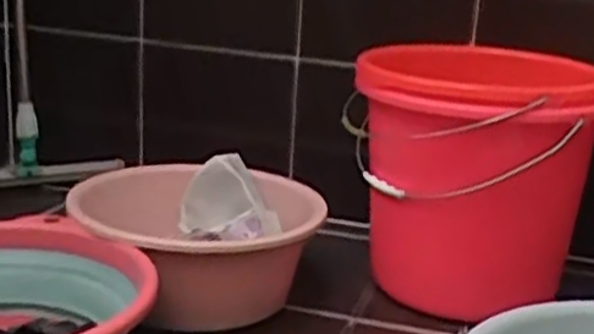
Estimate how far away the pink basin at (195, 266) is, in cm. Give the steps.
Endpoints: (64, 207), (327, 207)
Real span: about 36.7 cm
Span in pixels = 327 - 64 = 263 px
Focal length: about 810 px
Depth = focal length * real span / span in pixels = 810 * 36.7 / 263 = 113.0 cm
